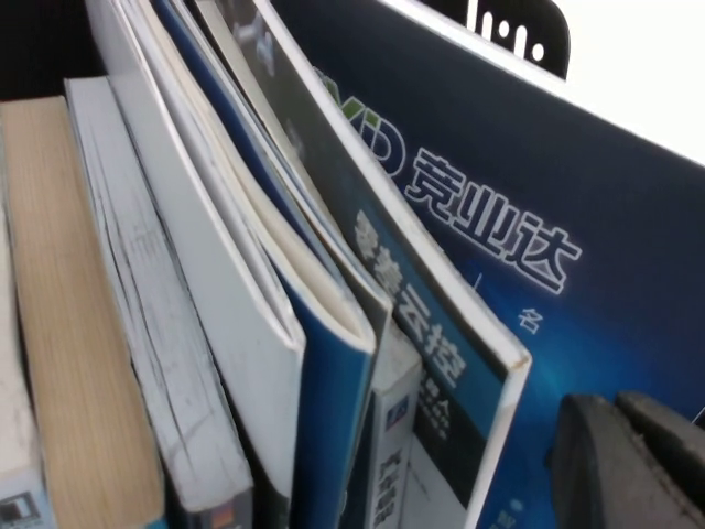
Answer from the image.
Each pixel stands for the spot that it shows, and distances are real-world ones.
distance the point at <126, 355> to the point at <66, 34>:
0.166 metres
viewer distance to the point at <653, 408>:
0.106 metres
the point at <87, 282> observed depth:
0.194 metres
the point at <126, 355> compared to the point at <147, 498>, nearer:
the point at <147, 498>
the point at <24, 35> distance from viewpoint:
0.267 metres
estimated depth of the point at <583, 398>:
0.110 metres
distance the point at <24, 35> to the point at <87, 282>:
0.133 metres
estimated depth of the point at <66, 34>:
0.276 metres
